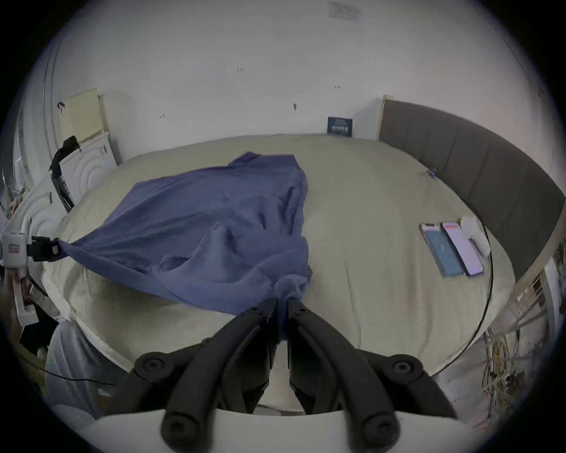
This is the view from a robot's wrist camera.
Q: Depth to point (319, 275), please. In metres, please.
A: 0.237 metres
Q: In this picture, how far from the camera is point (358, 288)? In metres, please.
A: 0.216 metres
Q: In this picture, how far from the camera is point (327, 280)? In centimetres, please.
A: 22.9 centimetres
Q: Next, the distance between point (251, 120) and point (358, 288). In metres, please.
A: 1.120 metres
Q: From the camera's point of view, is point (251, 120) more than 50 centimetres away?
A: yes
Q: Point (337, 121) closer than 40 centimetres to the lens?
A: no
